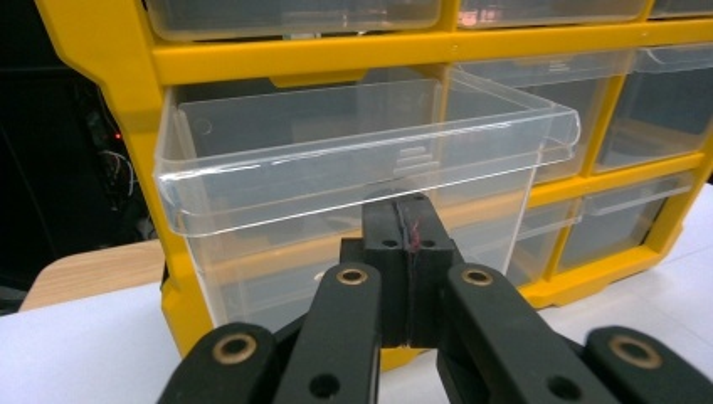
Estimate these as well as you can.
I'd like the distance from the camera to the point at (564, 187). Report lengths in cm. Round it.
The point at (564, 187) sits about 24 cm away.
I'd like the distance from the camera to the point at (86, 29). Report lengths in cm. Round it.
The point at (86, 29) sits about 11 cm away.
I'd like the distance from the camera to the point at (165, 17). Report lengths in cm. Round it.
The point at (165, 17) sits about 12 cm away.
